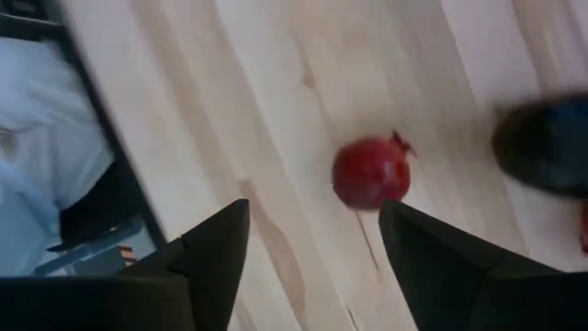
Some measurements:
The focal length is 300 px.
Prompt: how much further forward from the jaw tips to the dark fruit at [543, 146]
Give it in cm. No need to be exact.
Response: approximately 4 cm

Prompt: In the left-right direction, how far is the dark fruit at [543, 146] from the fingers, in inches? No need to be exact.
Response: right 4 in

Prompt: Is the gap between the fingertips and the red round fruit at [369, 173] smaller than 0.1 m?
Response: yes

